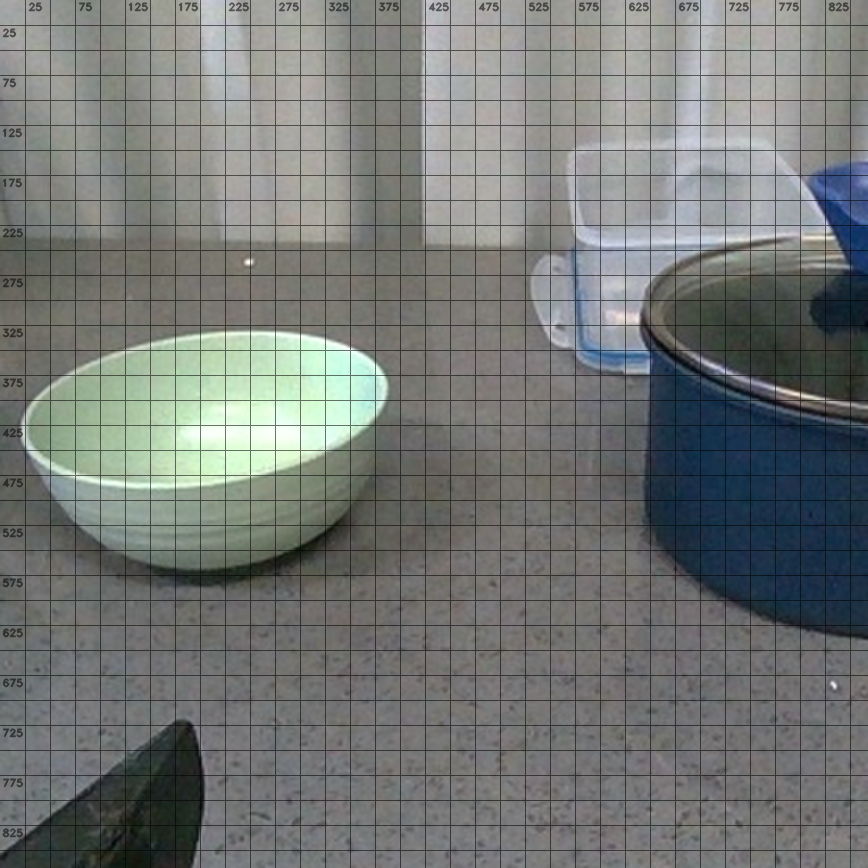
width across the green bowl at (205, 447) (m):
0.12
